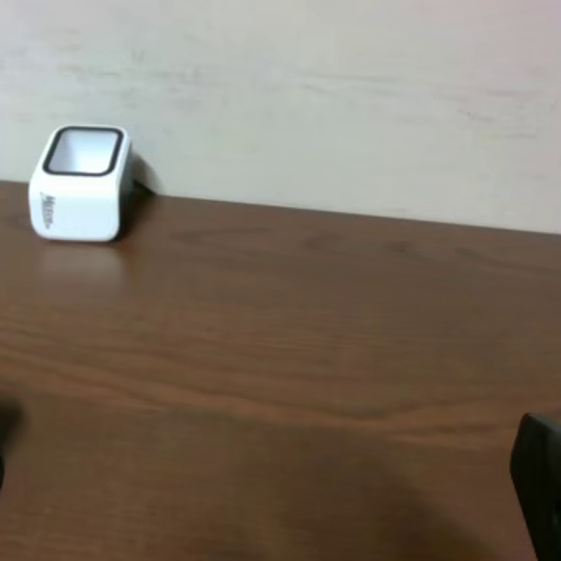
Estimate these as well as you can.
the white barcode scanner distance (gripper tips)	44.0 cm
